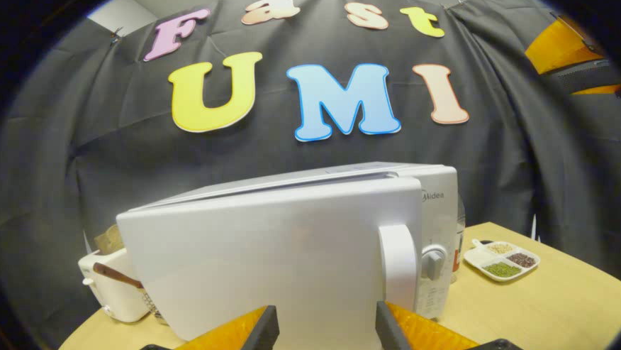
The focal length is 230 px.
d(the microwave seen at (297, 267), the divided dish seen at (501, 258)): 529 millimeters.
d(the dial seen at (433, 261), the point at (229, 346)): 252 millimeters.
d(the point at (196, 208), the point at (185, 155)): 575 millimeters.
